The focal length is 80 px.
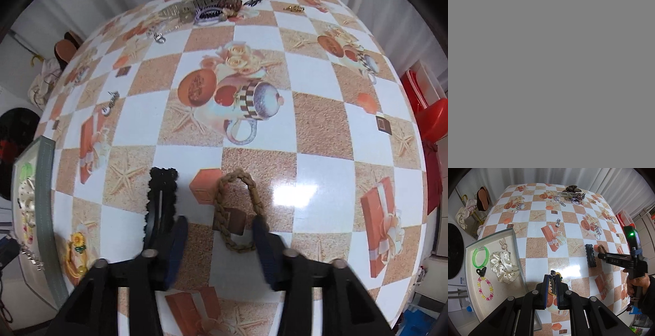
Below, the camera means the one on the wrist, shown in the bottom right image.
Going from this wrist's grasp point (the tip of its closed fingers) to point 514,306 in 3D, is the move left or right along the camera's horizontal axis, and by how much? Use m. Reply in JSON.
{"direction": "left", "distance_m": 0.036}

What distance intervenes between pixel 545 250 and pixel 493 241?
18.0cm

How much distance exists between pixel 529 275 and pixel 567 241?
6.23 inches

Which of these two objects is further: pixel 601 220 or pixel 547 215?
pixel 601 220

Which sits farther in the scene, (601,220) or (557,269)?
(601,220)

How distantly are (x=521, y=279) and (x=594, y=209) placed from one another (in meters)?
0.475

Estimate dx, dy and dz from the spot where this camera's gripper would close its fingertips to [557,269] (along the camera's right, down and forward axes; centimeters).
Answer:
(1.4, 0.4, 9.4)

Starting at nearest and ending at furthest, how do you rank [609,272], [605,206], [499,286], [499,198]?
1. [499,286]
2. [609,272]
3. [499,198]
4. [605,206]

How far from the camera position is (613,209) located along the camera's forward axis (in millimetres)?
680

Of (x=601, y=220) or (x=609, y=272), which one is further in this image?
(x=601, y=220)

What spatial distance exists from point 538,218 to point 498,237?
0.156m

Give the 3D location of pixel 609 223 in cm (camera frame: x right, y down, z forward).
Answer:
(32.2, -18.4, 33.4)

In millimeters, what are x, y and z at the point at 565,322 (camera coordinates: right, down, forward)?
(39, 201, 179)

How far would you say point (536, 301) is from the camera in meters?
0.070

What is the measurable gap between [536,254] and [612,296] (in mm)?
335

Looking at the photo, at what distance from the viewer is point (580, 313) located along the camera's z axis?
0.159ft

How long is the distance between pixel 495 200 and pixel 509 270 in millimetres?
422

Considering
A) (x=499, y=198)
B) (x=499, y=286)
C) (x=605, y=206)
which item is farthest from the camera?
(x=605, y=206)

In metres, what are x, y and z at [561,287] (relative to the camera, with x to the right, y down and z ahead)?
(0.011, 0.037, 0.089)

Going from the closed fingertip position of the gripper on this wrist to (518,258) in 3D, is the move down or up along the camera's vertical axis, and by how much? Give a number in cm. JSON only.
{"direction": "up", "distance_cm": 2.9}

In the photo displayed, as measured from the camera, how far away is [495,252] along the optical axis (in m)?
0.180

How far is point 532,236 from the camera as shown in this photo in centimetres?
24.3

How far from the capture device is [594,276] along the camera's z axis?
23.4 cm

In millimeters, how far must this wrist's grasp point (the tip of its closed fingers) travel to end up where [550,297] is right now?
105

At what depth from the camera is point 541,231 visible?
25.2cm

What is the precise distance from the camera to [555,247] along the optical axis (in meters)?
0.243

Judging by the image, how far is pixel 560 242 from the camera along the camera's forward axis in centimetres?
25.1
